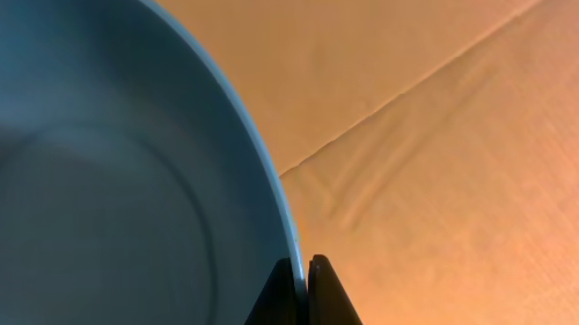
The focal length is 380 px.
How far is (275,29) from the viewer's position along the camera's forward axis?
390 millimetres

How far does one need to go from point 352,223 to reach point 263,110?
17.8 centimetres

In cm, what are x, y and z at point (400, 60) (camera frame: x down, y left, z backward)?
(-9.8, -10.6, -35.6)

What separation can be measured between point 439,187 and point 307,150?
0.152 m

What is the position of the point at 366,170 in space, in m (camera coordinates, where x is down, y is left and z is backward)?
(0.009, -0.088, -0.428)

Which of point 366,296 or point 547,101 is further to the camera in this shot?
point 366,296

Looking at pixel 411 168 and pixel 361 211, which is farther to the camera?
pixel 361 211

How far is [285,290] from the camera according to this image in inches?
3.12

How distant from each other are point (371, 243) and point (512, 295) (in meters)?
0.167

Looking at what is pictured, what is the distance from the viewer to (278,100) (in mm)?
429

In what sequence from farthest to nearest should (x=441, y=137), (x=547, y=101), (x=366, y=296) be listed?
(x=366, y=296), (x=441, y=137), (x=547, y=101)

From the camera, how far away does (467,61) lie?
33.4 centimetres

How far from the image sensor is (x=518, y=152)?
0.355 metres

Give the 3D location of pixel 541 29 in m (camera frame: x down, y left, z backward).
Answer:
(-0.109, -0.206, -0.300)

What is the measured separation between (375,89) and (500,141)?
0.423 ft

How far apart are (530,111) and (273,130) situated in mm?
264

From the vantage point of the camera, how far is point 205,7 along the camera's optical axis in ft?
1.343

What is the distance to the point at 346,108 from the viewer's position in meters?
0.402

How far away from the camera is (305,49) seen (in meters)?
0.387

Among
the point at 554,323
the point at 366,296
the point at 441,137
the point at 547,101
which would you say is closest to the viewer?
the point at 547,101

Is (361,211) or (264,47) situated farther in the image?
(361,211)

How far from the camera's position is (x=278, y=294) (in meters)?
0.077

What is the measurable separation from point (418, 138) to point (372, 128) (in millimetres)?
48
